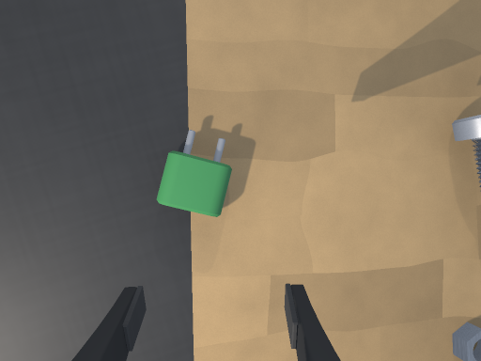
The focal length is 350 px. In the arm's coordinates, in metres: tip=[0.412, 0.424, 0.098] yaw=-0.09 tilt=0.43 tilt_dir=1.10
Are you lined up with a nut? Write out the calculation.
Nut: pixel (466, 342)
Going straight down, the gripper lands at: (199, 246)
Offset right in the image ≈ 0.181 m
Offset up in the image ≈ -0.072 m
Image right, in the arm's axes = (cos(yaw), sin(yaw)) = (cos(-0.09), sin(-0.09)) = (0.996, -0.090)
Image up, in the arm's axes = (-sin(yaw), cos(yaw)) = (0.090, 0.996)
Move = offset right × image right + offset up × image up = 0.181 × (0.996, -0.090) + (-0.072) × (0.090, 0.996) = (0.174, -0.088) m
Target = tip + move = (0.412, 0.424) + (0.174, -0.088) = (0.586, 0.336) m
Length of the move = √(0.174² + (-0.088)²) = 0.195 m
Lined up (within 0.02 m)? 0.195 ≥ 0.02, so no
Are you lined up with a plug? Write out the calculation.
Plug: pixel (194, 180)
Going straight down, the gripper lands at: (199, 246)
Offset right in the image ≈ -0.004 m
Offset up in the image ≈ 0.042 m
Image right, in the arm's axes = (cos(yaw), sin(yaw)) = (cos(-0.09), sin(-0.09)) = (0.996, -0.090)
Image up, in the arm's axes = (-sin(yaw), cos(yaw)) = (0.090, 0.996)
Move = offset right × image right + offset up × image up = -0.004 × (0.996, -0.090) + 0.042 × (0.090, 0.996) = (0.000, 0.042) m
Target = tip + move = (0.412, 0.424) + (0.000, 0.042) = (0.412, 0.466) m
Length of the move = √(0.000² + 0.042²) = 0.042 m
Lined up (within 0.02 m)? 0.042 ≥ 0.02, so no
